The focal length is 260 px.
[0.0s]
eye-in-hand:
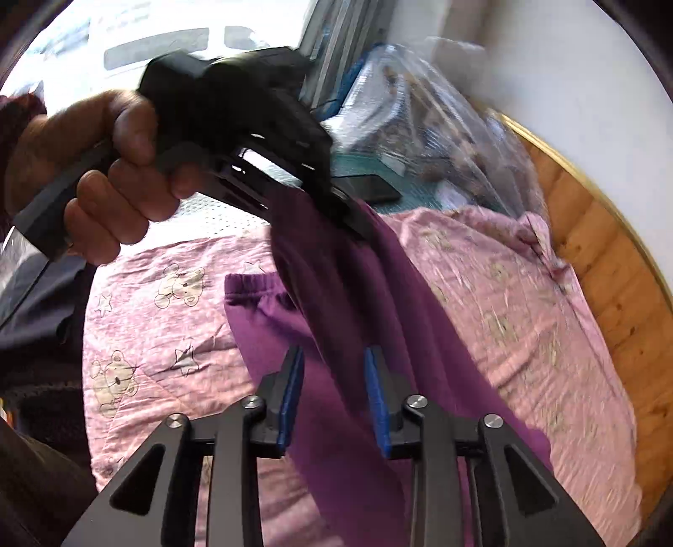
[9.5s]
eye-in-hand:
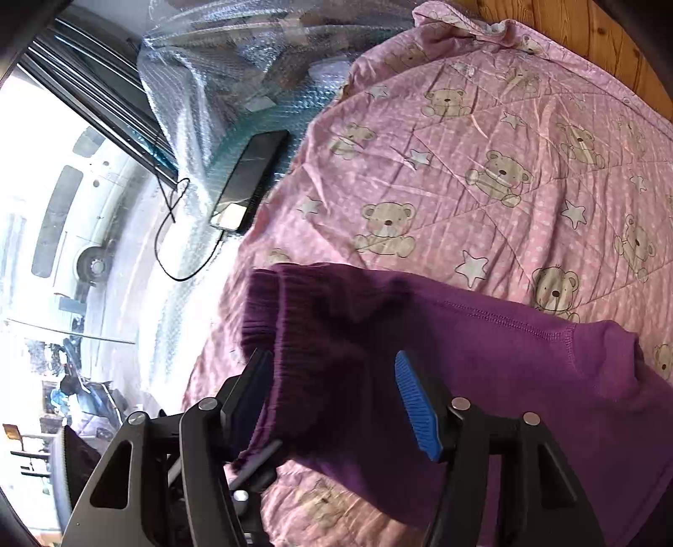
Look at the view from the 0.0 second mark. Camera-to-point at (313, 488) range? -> 17.2 cm
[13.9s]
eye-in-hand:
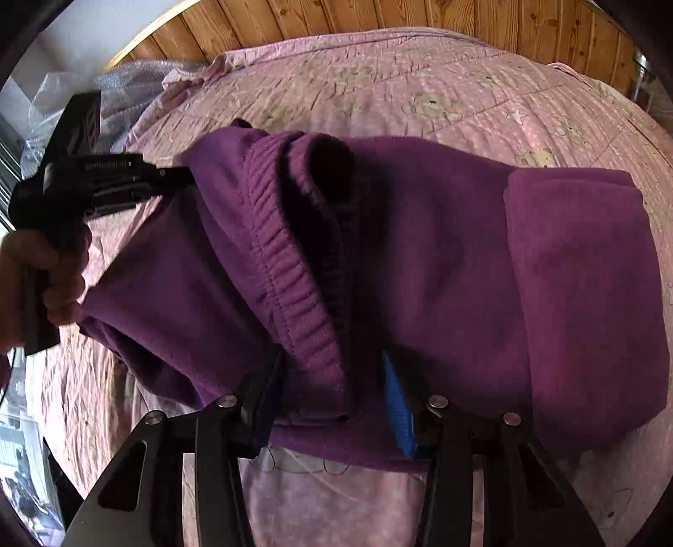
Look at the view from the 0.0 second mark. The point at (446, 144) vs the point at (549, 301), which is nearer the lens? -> the point at (549, 301)
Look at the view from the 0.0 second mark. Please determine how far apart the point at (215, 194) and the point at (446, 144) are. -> 54.5 cm
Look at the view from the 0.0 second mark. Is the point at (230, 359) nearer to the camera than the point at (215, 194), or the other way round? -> the point at (215, 194)
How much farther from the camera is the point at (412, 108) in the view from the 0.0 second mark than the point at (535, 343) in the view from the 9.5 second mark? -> 32.2 cm
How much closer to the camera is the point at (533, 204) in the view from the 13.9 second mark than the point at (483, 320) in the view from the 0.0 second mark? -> 24.1 cm
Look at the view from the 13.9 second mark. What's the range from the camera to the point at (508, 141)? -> 15.9 cm
